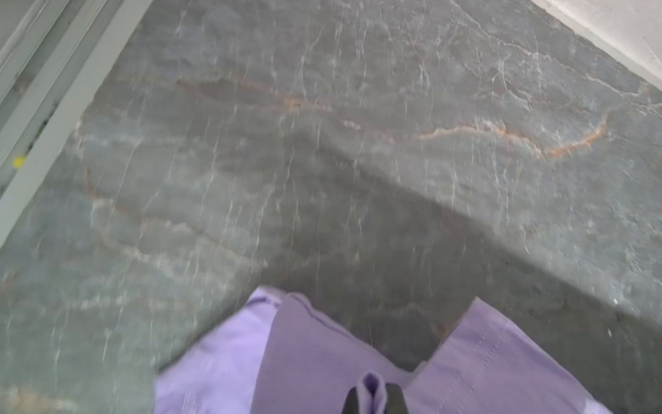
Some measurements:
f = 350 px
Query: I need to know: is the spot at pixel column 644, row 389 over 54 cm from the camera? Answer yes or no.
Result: No.
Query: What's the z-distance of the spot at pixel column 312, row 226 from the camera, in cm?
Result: 23.3 cm.
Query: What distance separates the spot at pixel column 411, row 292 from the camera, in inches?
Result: 9.3 in.
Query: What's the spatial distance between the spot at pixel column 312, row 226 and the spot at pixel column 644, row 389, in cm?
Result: 29.6 cm.
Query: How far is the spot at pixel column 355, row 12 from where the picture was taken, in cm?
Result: 26.0 cm.
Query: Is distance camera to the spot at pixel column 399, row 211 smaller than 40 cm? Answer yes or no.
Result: Yes.
